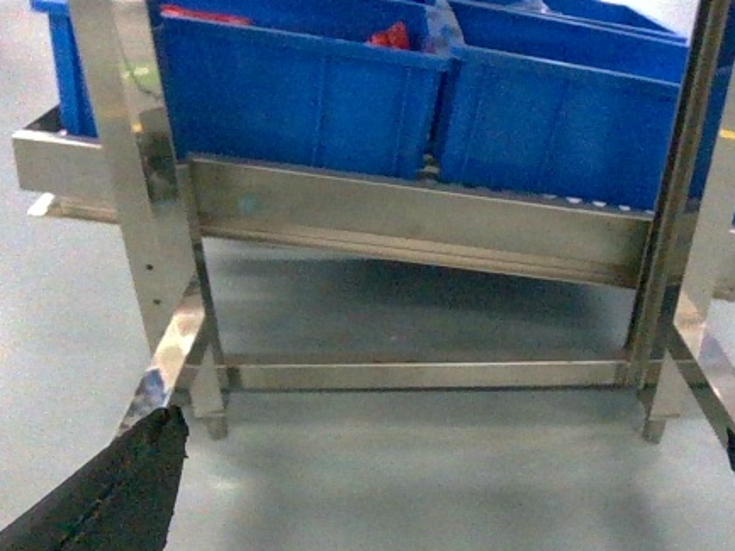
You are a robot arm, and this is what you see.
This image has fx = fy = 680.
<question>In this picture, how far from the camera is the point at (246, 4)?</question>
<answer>42.1 in</answer>
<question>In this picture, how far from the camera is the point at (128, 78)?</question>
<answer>25.7 in</answer>
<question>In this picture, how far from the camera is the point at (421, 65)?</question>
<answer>30.6 in</answer>
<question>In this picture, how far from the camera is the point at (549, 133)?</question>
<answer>33.1 in</answer>
